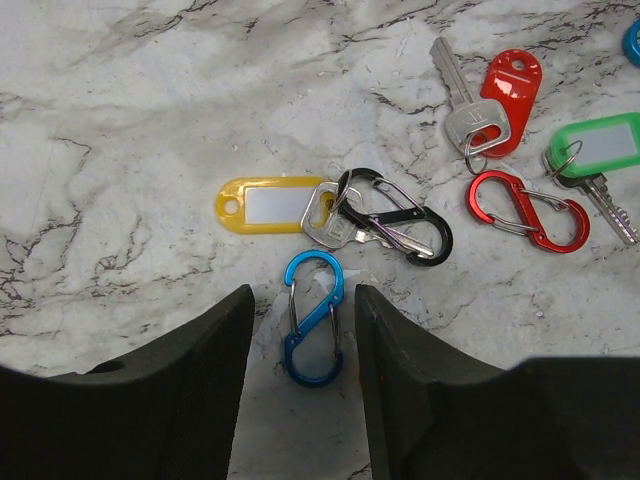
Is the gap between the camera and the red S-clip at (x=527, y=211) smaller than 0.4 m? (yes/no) Yes
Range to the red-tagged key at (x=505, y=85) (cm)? 16.2 cm
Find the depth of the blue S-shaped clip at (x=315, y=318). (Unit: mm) 151 mm
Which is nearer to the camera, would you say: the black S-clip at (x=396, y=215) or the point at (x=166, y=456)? The point at (x=166, y=456)
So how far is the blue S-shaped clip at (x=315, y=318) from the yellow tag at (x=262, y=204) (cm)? 4.9 cm
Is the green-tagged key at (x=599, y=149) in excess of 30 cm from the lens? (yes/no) No
